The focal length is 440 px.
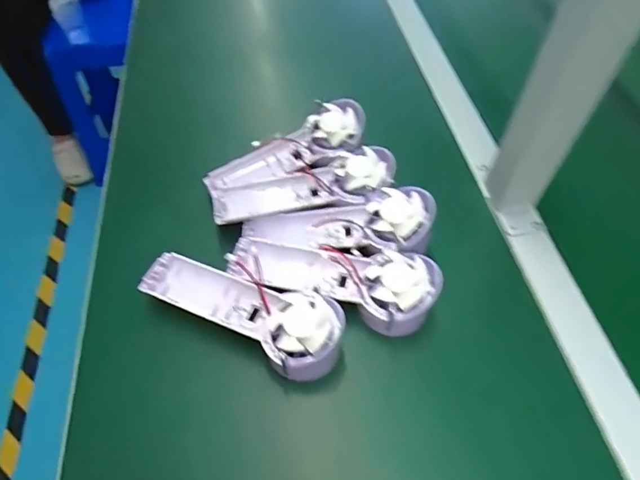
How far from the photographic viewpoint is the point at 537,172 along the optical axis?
1.337 feet

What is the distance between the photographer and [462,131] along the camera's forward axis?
56.3cm

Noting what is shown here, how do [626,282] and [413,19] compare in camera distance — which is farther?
[413,19]

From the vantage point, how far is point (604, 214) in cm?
45.8

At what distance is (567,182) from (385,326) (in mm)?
263

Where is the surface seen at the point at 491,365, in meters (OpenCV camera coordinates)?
(0.180, 0.131, 0.458)

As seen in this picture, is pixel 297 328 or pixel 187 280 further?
pixel 187 280

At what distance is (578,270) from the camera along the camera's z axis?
0.468 m

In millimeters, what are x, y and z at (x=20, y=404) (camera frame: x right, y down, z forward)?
(-736, 404, 1072)

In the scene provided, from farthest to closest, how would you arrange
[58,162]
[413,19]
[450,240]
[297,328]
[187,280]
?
[58,162] → [413,19] → [450,240] → [187,280] → [297,328]

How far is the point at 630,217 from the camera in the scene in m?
0.454

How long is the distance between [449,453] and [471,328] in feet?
0.445

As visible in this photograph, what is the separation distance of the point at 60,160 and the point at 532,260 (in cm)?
144.7

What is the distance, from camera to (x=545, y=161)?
1.299 feet

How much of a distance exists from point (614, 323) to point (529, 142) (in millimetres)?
231

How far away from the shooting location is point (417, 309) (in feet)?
1.129

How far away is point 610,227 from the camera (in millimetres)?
457

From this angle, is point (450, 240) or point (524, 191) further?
point (450, 240)

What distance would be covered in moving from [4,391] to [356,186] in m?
1.145

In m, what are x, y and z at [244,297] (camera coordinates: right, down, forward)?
(-0.064, 0.048, 0.370)

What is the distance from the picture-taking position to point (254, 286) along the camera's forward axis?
0.370 m

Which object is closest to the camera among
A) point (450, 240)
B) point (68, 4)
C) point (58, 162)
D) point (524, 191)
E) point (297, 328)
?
point (297, 328)

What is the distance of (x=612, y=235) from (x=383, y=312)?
0.282 metres
